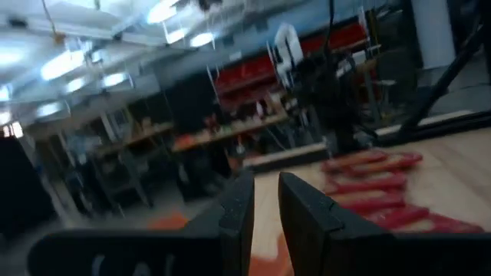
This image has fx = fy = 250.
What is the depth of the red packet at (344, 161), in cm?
61.2
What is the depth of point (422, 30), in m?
4.214
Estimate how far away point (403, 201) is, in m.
0.402
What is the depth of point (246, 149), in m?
3.541
